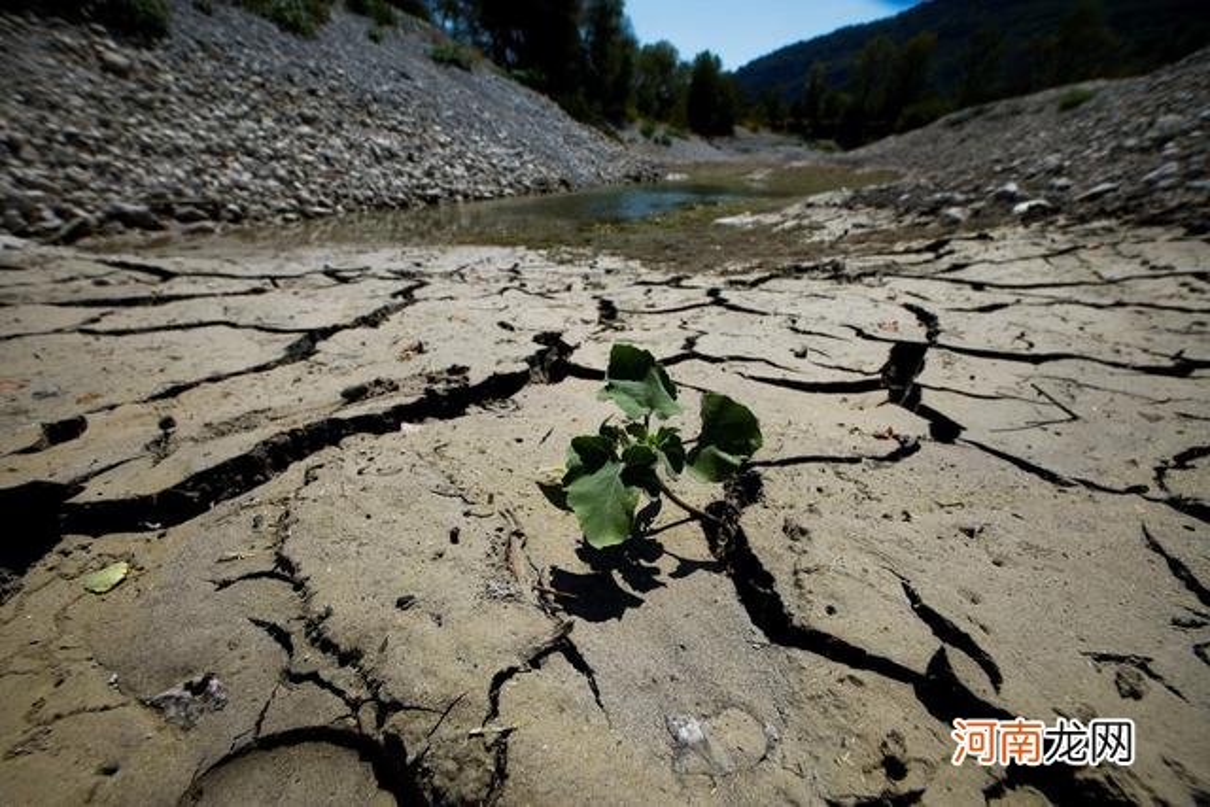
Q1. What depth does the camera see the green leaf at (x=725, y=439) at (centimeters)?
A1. 54.3

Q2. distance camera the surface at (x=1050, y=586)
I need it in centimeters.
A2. 48.6

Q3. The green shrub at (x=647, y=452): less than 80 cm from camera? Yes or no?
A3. yes

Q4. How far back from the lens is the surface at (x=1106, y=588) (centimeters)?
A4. 48.2

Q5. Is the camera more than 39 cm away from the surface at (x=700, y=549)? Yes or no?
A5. yes

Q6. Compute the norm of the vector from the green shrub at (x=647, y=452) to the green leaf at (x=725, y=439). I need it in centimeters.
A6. 7.9

